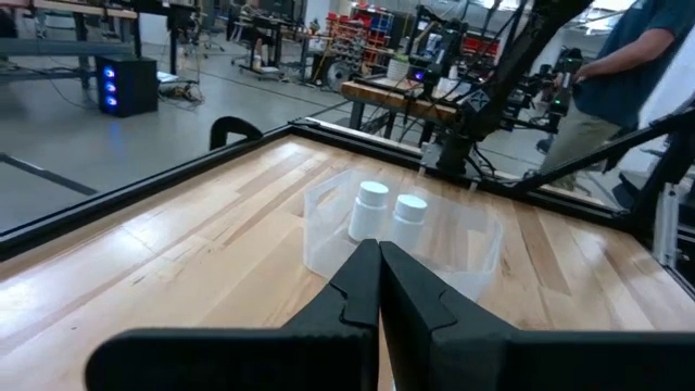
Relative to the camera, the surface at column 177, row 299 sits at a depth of 12.4 inches.
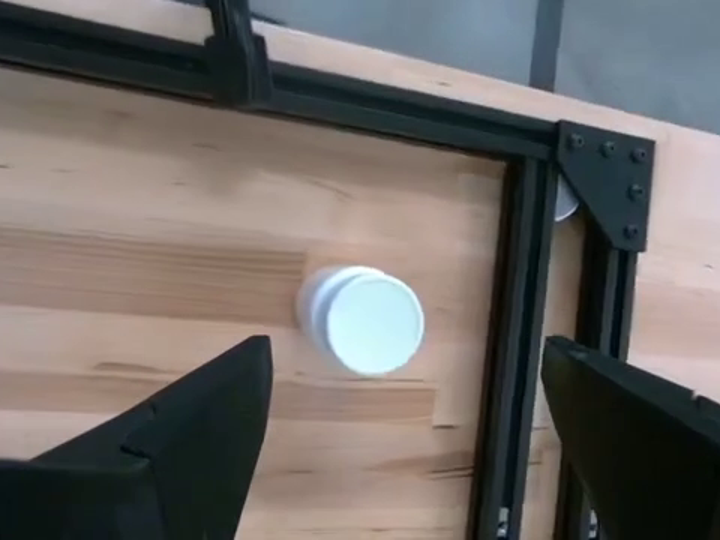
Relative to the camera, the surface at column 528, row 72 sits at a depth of 40.9 inches.
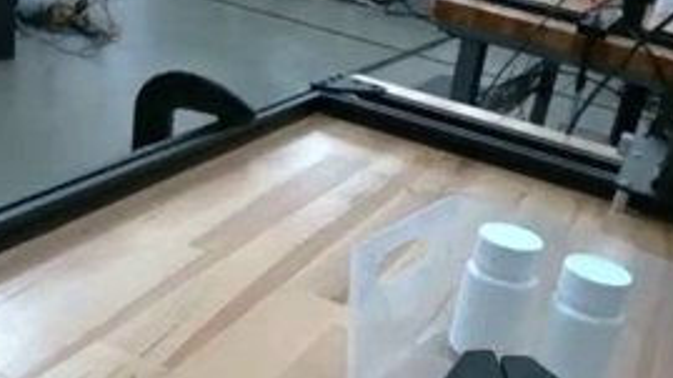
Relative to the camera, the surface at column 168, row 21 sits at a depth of 191.9 inches.
